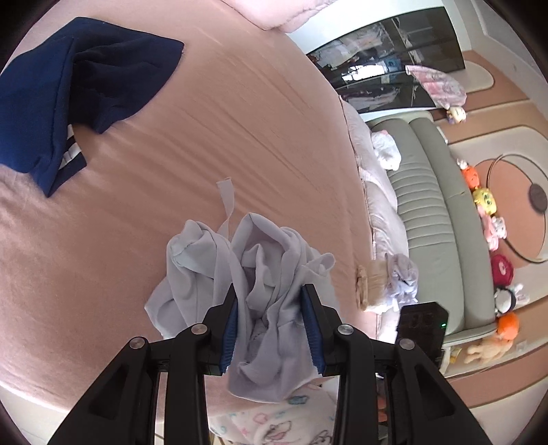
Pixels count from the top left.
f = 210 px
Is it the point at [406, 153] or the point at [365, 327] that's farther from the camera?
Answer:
the point at [406, 153]
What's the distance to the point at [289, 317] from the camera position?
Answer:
~10.8 cm
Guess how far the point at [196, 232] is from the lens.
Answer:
~13.0 cm
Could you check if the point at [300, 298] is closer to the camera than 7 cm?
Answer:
no
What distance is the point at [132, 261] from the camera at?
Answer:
~14.8 cm
